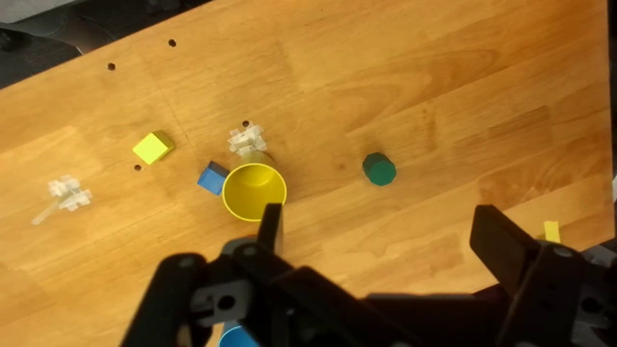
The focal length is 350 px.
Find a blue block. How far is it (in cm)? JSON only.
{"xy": [212, 179], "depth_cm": 47.4}
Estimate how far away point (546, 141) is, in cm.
54.7
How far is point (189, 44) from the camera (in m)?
0.436
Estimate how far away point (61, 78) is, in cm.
43.3
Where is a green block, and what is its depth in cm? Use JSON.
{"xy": [380, 169], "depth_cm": 48.6}
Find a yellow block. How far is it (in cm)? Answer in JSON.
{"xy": [152, 147], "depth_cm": 44.9}
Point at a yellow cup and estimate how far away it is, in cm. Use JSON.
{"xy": [253, 192], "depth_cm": 49.8}
